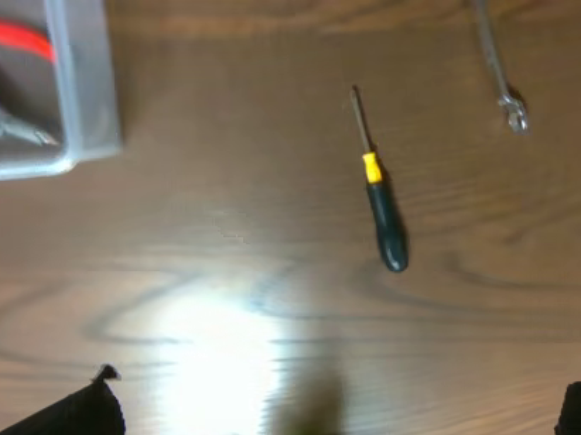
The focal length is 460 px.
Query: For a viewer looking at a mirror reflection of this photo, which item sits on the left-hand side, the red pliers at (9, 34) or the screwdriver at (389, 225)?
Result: The screwdriver
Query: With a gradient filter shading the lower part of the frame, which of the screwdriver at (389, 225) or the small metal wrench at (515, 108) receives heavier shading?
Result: The screwdriver
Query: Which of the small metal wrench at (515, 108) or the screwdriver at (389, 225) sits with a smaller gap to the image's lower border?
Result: The screwdriver
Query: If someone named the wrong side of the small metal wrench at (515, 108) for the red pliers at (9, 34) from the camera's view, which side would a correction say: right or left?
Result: Left
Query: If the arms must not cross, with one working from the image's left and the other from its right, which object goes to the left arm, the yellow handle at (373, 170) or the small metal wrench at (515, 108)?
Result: The yellow handle
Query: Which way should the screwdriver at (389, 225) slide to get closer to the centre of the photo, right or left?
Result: Left
